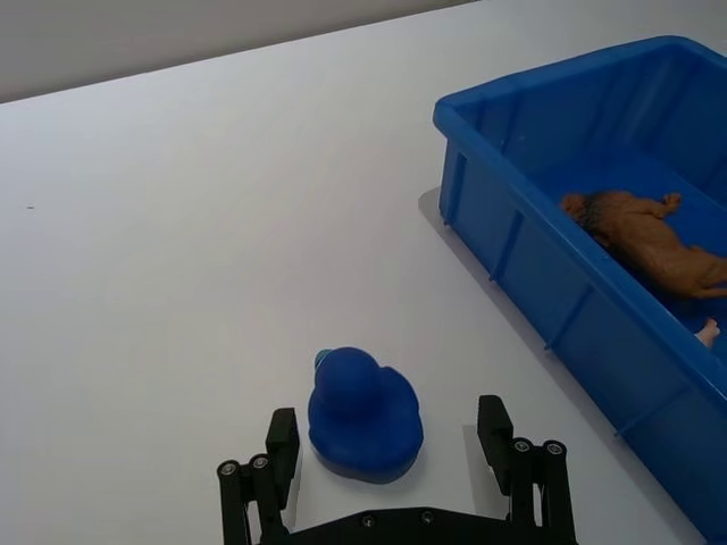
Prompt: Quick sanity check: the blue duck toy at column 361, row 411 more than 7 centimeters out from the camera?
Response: Yep.

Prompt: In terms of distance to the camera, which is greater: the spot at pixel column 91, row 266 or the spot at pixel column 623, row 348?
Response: The spot at pixel column 91, row 266.

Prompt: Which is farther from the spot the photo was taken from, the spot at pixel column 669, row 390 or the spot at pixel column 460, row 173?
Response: The spot at pixel column 460, row 173.

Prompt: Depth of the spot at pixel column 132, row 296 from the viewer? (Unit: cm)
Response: 23.5 centimeters.

